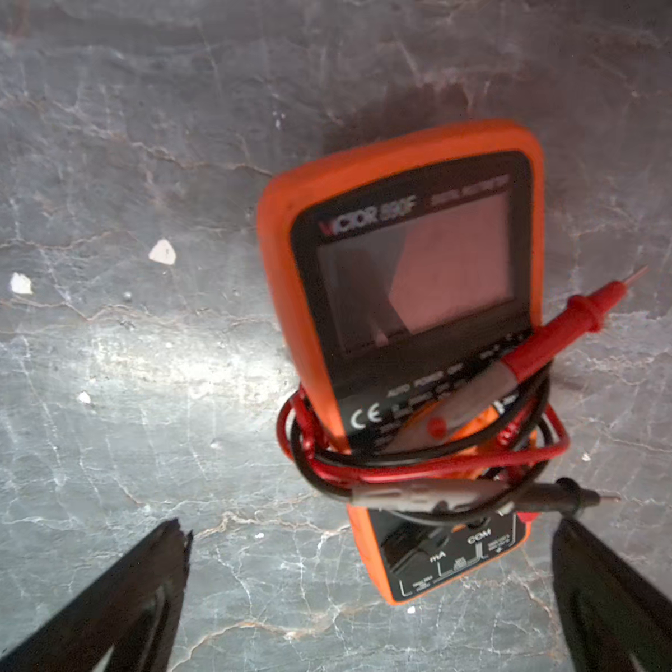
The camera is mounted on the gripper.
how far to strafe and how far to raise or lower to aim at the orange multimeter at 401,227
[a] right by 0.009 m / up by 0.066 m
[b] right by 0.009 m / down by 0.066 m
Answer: a
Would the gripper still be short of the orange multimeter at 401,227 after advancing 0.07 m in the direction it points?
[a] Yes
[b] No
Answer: b
